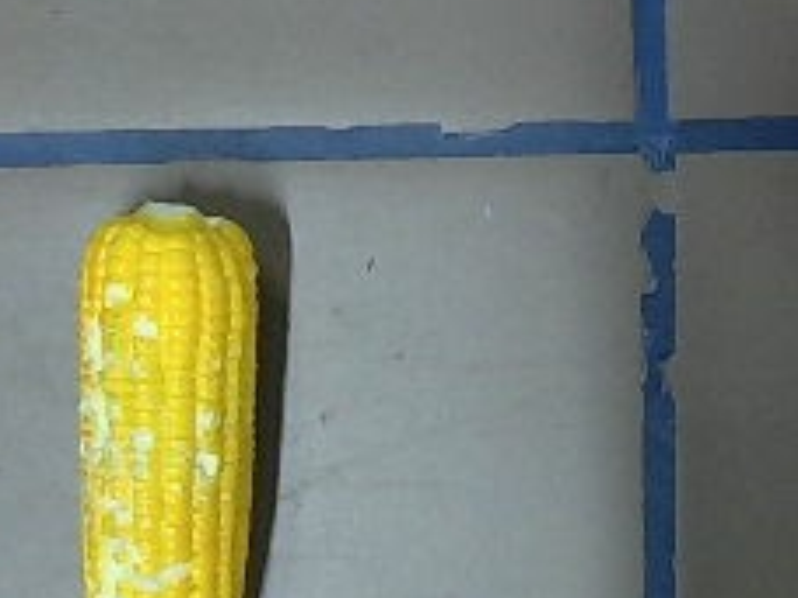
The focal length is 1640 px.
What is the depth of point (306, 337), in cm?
48.4
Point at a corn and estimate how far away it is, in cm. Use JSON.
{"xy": [166, 285], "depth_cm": 44.1}
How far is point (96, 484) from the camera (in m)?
0.45
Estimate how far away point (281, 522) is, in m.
0.49
